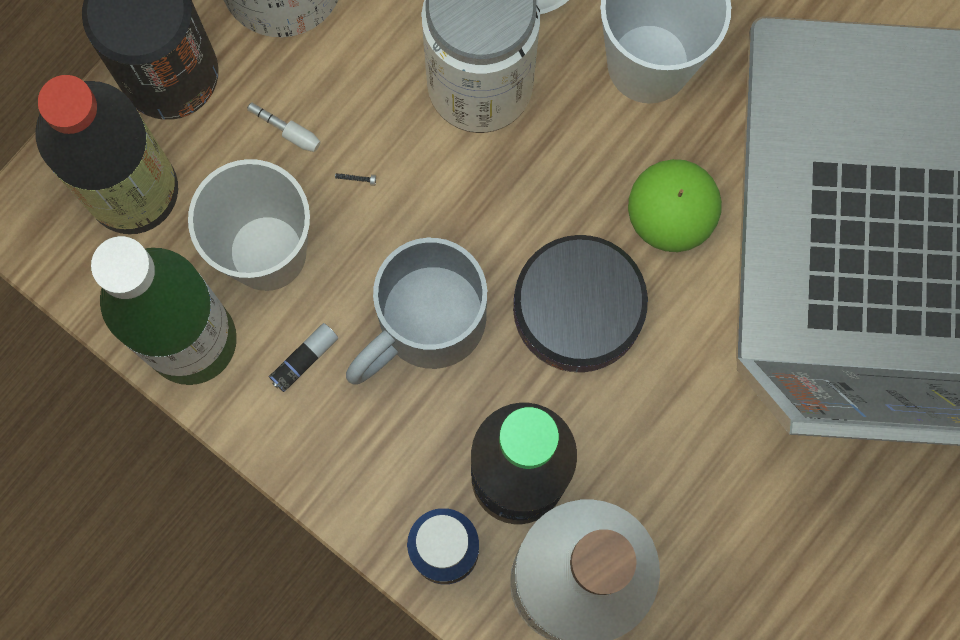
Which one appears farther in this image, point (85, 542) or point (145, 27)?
point (85, 542)

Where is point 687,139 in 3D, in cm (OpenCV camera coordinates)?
(13.8, -12.0, 116.6)

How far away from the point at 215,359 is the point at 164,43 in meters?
0.20

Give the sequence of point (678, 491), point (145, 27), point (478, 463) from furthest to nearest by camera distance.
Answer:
point (678, 491), point (145, 27), point (478, 463)

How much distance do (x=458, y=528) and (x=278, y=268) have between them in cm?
19.0

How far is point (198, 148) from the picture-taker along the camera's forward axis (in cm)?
116.4

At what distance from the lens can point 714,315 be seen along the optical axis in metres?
1.15

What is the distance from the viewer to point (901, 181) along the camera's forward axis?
114.8 cm

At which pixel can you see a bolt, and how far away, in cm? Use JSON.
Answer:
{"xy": [357, 178], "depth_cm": 115.6}

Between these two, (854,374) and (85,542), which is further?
(85,542)

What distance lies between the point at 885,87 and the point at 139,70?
48.4 centimetres

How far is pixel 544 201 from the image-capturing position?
115.8cm

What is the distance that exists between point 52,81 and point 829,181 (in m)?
0.50

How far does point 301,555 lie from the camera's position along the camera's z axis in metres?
1.82

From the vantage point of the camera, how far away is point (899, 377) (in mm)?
1086

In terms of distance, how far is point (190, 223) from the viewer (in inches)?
41.62

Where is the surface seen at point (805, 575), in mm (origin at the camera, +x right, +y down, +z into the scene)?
(207, 162, 1115)

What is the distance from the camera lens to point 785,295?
1.14 meters
